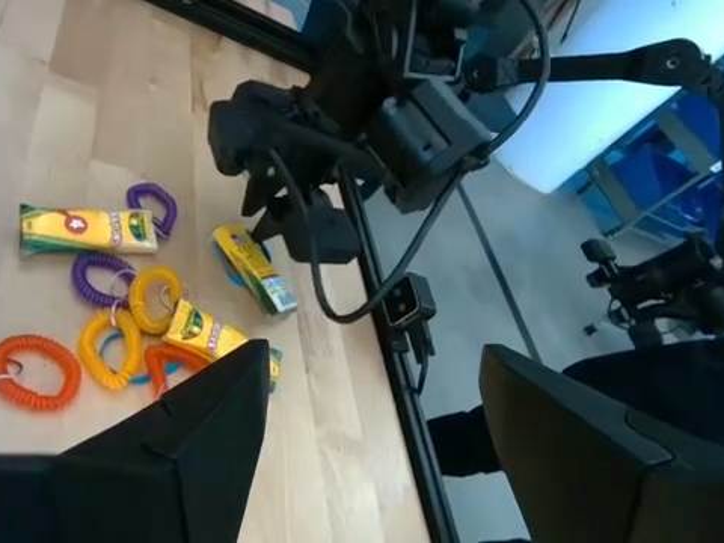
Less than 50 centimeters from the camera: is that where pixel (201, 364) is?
yes
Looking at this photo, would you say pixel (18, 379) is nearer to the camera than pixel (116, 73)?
yes
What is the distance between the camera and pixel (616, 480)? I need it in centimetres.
6.5
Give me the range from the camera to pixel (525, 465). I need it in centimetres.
8.8
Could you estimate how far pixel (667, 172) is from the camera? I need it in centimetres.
346.7
